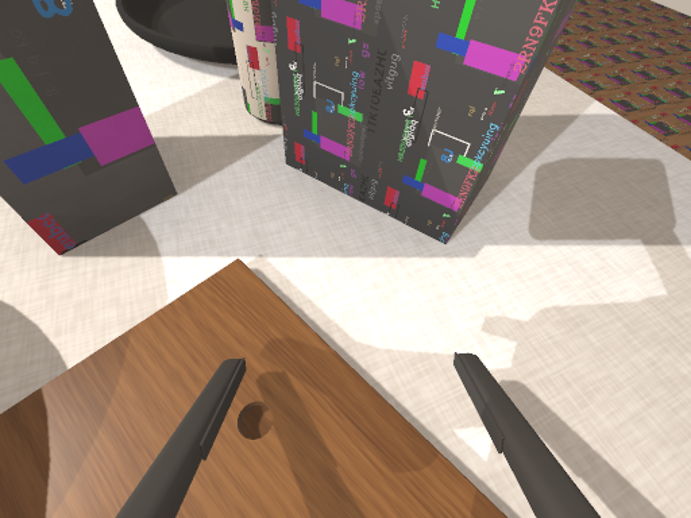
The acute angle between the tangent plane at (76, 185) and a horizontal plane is 90 degrees.
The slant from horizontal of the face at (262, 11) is 90 degrees.
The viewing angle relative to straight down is 37 degrees.
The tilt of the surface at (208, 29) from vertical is 90 degrees.
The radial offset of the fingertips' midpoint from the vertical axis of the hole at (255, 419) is 3.6 cm.
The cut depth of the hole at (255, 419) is 0.7 cm.
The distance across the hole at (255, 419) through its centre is 1.2 cm.
